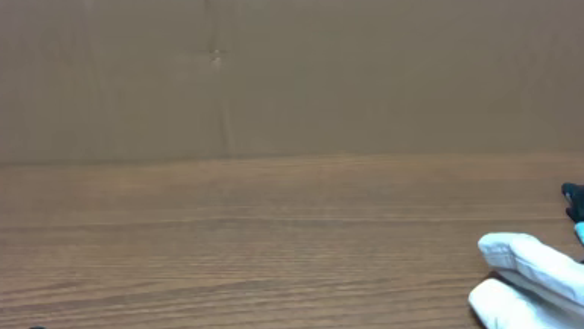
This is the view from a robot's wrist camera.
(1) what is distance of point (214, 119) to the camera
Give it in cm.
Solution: 62.0
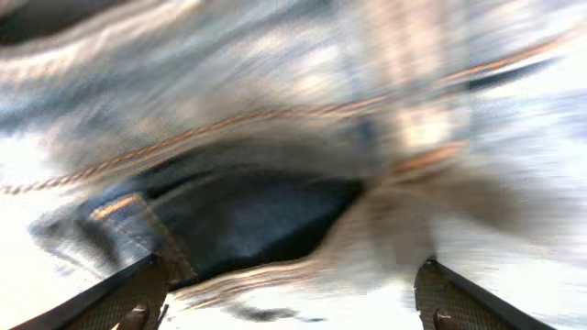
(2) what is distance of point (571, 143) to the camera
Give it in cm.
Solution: 8.8
